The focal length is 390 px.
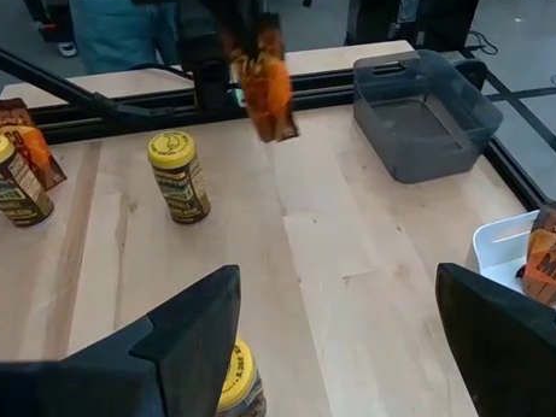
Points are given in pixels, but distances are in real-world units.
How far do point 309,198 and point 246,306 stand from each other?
6.56 inches

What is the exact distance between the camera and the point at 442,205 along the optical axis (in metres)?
0.48

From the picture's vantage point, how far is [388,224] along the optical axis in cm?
46.5

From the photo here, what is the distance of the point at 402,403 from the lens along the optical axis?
0.33 metres

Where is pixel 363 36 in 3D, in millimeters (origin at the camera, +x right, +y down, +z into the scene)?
(510, -1021, 2289)

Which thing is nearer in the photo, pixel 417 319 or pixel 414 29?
pixel 417 319

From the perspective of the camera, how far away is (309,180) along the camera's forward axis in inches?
20.56

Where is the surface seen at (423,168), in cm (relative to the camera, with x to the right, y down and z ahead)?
(18.6, -5.1, 48.7)

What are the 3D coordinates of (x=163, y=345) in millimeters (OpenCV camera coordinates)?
(-18, 22, 64)

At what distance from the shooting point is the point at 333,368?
1.173ft

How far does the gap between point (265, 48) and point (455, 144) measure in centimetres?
25.6

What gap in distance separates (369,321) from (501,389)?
0.33 meters

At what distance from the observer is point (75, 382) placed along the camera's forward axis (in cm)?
4.3

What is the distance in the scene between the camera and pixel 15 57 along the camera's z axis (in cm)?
50.5

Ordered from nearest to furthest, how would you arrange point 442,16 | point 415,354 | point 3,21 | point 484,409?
point 484,409 < point 415,354 < point 442,16 < point 3,21

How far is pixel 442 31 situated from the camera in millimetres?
2303

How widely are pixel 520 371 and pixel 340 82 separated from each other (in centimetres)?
63.7

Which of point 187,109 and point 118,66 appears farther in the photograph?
point 118,66

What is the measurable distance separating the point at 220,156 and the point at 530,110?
2072 millimetres

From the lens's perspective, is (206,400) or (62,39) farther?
(62,39)

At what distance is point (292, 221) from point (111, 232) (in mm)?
218

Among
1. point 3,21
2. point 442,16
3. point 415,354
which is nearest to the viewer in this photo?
point 415,354

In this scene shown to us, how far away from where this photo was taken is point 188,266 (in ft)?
1.45
